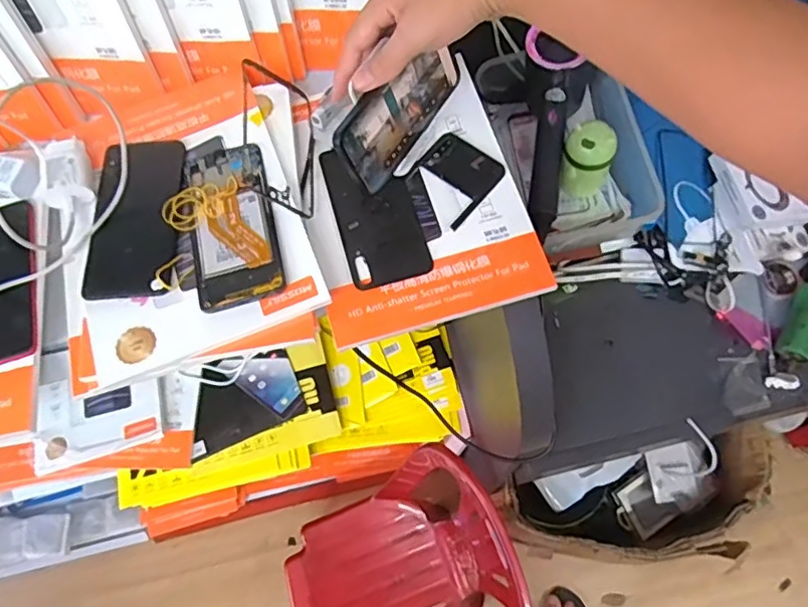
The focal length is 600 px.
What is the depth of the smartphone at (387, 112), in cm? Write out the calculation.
Opposite edges: (446, 48), (354, 173)
Physical size across the line of sight ≈ 13.6 cm
Size in the image = √((446 − 354)² + (173 − 48)²) = 155 px
Distance = focal length × physical size / size in the image = 600 × 13.6 / 155 = 52.6 cm
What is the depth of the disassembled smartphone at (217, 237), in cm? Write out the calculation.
Opposite edges: (194, 150), (225, 310)
Physical size across the line of sight ≈ 14.0 cm
Size in the image = √((225 − 194)² + (310 − 150)²) = 163 px
Distance = focal length × physical size / size in the image = 600 × 14.0 / 163 = 51.5 cm
